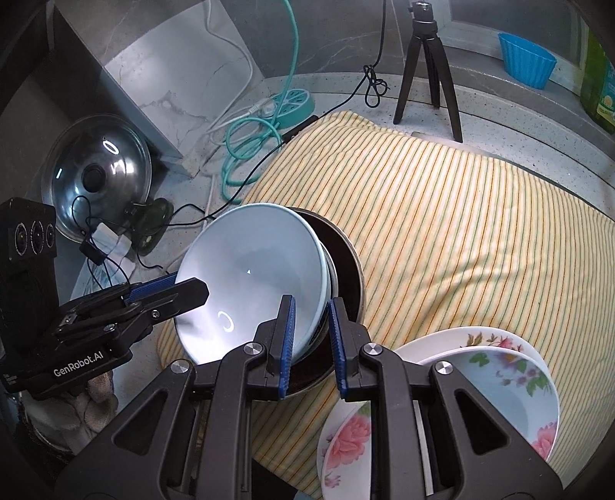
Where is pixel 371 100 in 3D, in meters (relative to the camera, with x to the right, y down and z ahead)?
(0.120, -0.274, 0.383)

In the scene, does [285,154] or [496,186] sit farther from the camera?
[285,154]

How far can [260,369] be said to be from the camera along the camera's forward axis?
2.76 inches

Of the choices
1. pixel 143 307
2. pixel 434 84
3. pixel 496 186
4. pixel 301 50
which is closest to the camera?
pixel 143 307

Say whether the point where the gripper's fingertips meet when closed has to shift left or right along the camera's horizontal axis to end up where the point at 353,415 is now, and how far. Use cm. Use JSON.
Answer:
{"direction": "right", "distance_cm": 2.7}

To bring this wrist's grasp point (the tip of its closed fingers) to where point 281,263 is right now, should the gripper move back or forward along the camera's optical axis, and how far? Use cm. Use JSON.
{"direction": "forward", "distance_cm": 2.3}

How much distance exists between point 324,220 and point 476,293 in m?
0.147

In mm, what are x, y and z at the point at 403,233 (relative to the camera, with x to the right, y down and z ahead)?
(91, -10, 214)

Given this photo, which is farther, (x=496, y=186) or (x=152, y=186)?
(x=152, y=186)

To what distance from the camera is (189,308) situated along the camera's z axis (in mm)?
132

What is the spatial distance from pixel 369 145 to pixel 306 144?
0.294 ft

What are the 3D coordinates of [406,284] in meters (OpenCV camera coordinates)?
(0.085, 0.035, 0.193)

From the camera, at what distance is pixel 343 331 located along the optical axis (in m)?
0.089

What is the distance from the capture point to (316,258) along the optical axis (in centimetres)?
13.2

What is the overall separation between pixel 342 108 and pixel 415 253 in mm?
331

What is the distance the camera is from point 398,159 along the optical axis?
258 millimetres

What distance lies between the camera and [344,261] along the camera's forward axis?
0.149m

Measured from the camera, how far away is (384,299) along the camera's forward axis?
0.195 metres

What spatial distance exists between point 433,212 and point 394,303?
9.9 cm

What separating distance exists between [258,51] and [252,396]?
0.619 metres

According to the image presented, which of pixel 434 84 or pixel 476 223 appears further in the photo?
pixel 434 84

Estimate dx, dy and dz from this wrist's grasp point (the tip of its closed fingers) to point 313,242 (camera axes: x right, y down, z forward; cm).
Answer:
(0.1, -3.7, 0.3)

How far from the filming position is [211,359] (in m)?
0.134

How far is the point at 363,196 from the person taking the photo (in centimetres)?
24.9

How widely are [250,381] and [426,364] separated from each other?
11.3cm

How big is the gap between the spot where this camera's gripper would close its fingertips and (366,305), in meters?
0.088

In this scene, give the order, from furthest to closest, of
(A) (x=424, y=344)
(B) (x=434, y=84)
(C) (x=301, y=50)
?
(C) (x=301, y=50), (B) (x=434, y=84), (A) (x=424, y=344)
